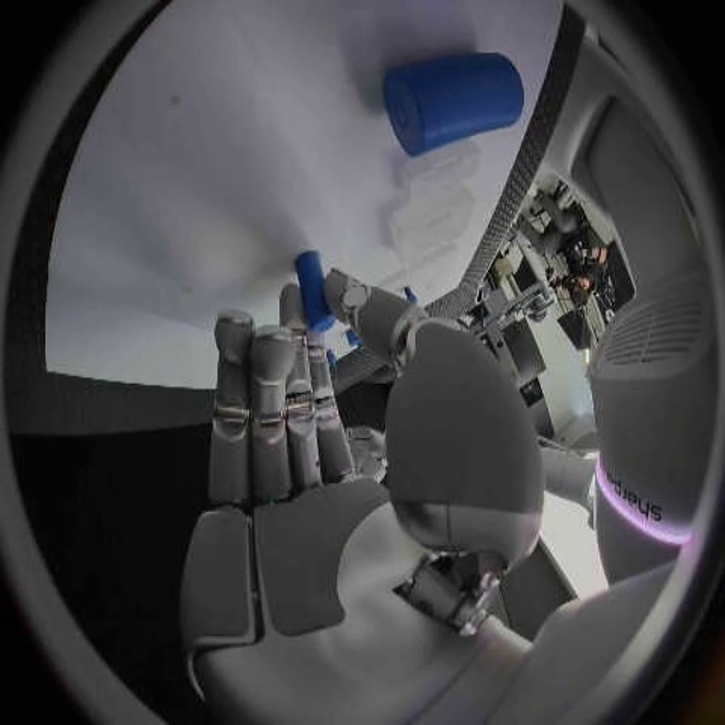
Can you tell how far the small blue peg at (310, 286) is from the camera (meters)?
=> About 0.108 m.
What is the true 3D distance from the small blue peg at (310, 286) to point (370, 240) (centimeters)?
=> About 6.1 cm.
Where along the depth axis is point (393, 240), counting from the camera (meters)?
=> About 0.148 m.
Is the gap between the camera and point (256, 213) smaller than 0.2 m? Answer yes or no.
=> Yes.
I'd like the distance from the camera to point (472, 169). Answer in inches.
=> About 4.2 in.
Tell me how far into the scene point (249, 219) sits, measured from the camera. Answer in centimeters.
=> About 8.4 cm.
